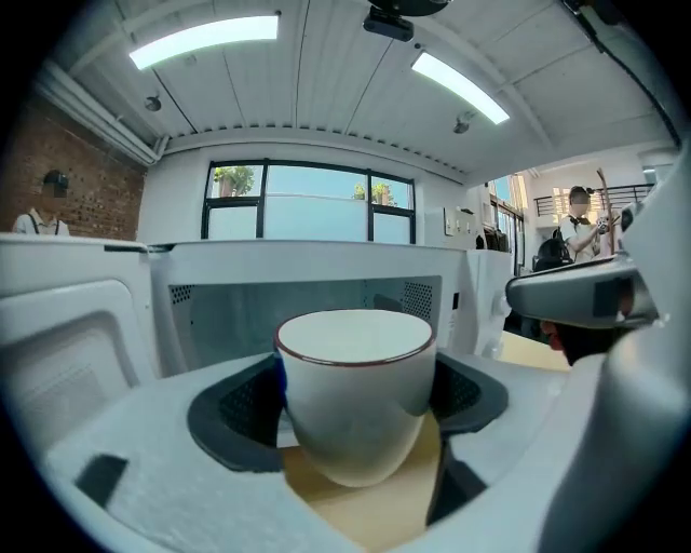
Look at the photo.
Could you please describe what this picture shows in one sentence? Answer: A gripper holds a pale cup with a dark reddish rim in front of an open white microwave, in a bright room with windows, ceiling lights and people in the background.
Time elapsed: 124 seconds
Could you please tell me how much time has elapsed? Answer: 124 seconds
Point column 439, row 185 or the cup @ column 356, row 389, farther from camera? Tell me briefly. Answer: That would be point column 439, row 185.
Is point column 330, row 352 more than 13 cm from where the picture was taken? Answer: No.
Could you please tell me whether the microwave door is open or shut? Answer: Open
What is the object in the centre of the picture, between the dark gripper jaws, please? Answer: A pale cup
